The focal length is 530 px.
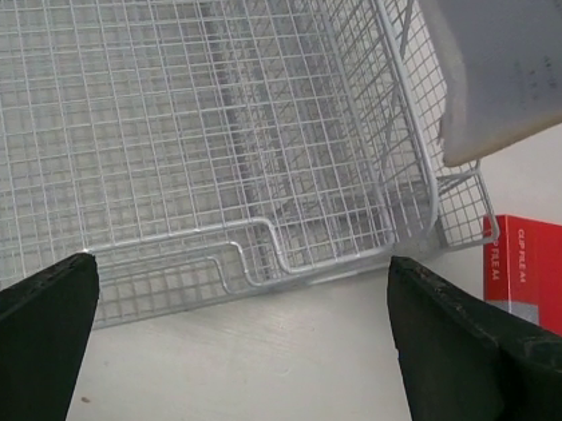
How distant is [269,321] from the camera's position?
0.45m

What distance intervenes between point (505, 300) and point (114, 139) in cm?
39.1

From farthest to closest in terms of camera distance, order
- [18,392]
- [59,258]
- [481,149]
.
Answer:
[59,258]
[481,149]
[18,392]

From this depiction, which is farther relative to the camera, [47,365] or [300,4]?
[300,4]

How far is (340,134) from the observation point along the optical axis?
0.52 meters

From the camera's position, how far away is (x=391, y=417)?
0.46 m

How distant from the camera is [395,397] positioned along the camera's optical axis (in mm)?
467

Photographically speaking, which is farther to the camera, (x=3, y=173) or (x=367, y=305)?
(x=367, y=305)

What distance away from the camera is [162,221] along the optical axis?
445 mm

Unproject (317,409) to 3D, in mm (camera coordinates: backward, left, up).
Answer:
(-444, -31, -168)

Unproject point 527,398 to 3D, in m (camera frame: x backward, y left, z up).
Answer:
(-0.072, -0.033, -0.026)

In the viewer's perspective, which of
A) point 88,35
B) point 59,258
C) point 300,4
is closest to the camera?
point 59,258

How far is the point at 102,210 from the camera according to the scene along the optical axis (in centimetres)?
43.2

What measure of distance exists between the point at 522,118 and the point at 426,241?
206 millimetres

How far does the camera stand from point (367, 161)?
51.5 cm

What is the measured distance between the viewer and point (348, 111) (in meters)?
0.53

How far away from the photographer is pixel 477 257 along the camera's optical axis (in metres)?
0.53

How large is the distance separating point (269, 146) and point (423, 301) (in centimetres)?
38.4

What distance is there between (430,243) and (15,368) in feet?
1.51

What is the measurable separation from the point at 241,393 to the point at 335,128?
0.26m

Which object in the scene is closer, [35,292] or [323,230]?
[35,292]

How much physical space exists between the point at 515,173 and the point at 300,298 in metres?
0.28

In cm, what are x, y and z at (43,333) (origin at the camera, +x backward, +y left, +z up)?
(-11.3, 5.2, -2.7)
